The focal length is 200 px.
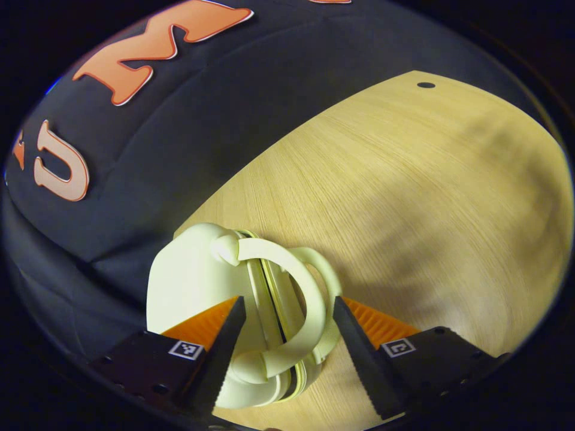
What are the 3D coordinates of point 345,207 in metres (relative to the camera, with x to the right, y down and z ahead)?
(0.092, -0.015, 0.295)

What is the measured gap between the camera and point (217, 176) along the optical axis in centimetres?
47.1

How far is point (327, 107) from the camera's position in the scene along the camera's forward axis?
1.261 feet

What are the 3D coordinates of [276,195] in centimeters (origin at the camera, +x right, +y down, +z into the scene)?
(-2.4, -4.9, 41.3)

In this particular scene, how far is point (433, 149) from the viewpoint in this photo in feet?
0.70

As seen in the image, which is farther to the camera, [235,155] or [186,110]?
[235,155]

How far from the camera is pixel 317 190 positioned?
0.35 metres

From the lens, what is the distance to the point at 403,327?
3.02 inches

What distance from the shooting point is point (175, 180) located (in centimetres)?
42.2

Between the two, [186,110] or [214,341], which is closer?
[214,341]

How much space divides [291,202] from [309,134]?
198 millimetres

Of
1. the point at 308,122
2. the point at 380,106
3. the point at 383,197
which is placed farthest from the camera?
the point at 308,122

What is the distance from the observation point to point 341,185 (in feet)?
1.05

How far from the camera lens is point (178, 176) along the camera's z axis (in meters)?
0.42

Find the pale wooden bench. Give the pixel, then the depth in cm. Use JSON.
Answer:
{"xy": [414, 197], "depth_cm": 22.2}

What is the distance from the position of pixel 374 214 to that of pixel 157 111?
44.8 centimetres

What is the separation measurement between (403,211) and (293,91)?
34.4cm

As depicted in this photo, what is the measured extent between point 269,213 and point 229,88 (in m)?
0.31
